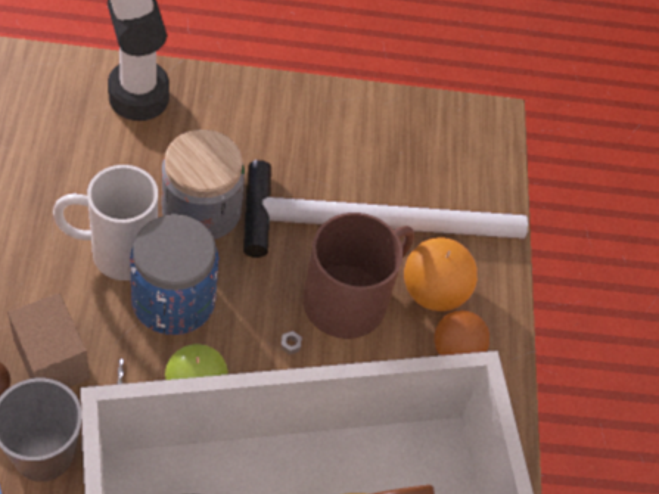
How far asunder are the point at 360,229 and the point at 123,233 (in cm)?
23.8

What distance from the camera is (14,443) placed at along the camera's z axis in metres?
1.14

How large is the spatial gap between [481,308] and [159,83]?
0.44 m

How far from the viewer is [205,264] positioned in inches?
45.93

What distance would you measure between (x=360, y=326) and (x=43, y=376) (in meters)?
0.32

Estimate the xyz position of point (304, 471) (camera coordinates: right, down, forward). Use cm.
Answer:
(-2.4, 21.5, 117.5)

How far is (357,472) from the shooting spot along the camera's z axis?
118.0 centimetres

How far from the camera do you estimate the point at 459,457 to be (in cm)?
120.0

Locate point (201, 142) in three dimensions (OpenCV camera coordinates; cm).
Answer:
(-13.2, -10.8, 125.2)

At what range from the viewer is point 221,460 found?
1171 mm

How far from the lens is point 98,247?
1.23 meters

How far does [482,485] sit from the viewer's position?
116.6 cm

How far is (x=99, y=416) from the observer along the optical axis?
1092 mm

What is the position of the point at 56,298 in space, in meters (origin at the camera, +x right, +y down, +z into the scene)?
(-0.263, 0.050, 1.178)

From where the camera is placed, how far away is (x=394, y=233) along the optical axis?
1212 mm

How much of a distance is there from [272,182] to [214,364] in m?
0.27

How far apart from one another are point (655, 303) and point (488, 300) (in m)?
0.99
